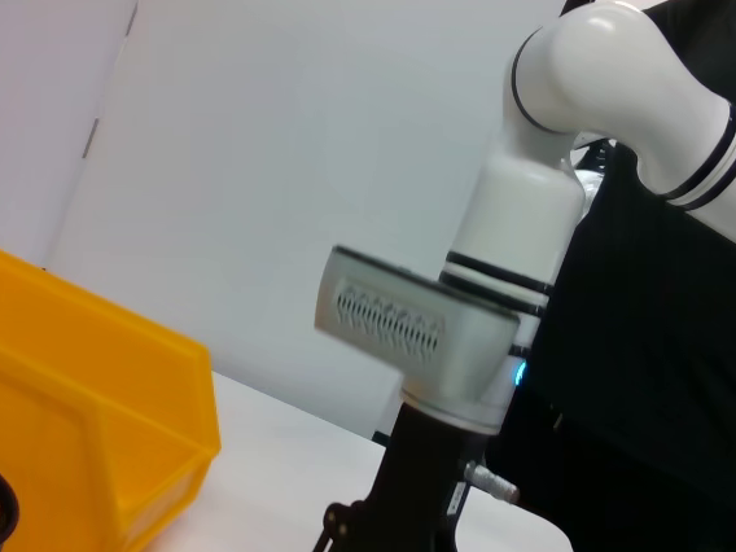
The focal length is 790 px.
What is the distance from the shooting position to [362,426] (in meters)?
0.89

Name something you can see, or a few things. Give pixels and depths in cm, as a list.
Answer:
- yellow bin (71, 402): 39.2 cm

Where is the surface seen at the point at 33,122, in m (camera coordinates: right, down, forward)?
(-0.298, -0.137, 0.700)

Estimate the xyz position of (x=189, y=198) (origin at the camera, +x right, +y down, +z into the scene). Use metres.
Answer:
(-0.190, -0.083, 0.840)

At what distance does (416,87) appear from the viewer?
820 millimetres

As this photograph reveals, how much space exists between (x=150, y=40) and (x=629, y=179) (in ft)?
1.96

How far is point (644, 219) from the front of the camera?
98.9 cm

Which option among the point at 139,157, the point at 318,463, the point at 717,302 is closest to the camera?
the point at 318,463

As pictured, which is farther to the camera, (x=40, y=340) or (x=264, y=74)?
(x=264, y=74)

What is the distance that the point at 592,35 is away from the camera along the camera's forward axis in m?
0.38

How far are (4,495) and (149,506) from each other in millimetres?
128

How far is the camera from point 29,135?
0.70 meters

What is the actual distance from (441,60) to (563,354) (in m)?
0.45

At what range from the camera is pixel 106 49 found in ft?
2.57

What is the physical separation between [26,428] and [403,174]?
51.8 cm

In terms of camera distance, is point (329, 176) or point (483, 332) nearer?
point (483, 332)

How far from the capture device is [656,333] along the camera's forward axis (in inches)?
39.85

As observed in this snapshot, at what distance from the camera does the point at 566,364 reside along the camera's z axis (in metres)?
1.06
